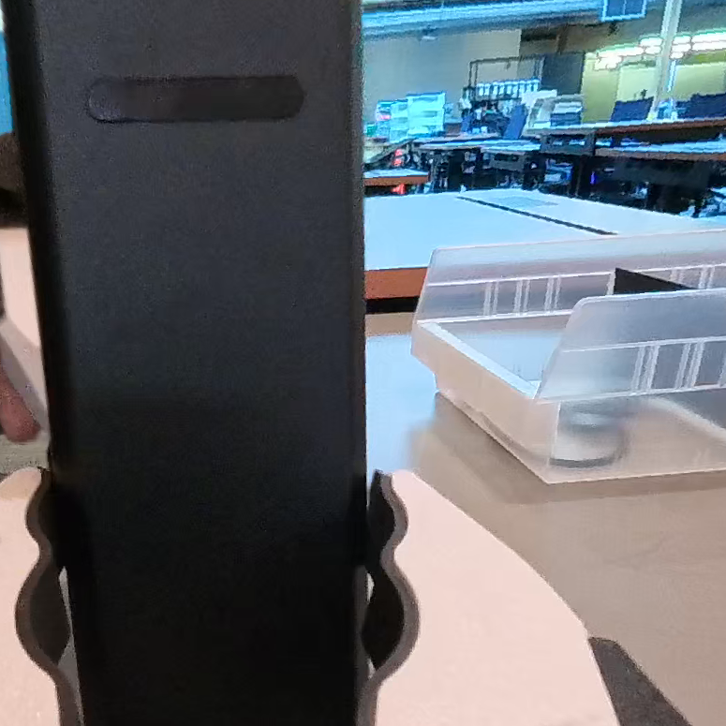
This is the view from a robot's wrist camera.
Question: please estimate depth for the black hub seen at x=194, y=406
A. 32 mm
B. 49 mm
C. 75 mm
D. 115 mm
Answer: D.

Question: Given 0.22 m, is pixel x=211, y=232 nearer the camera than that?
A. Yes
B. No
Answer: A.

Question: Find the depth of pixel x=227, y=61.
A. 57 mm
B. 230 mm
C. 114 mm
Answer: C.

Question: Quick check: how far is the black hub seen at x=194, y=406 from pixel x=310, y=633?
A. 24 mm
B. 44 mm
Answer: B.

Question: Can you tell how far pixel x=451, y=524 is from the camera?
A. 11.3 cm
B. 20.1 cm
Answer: A.

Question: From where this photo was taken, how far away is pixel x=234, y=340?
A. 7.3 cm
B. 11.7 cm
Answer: B.

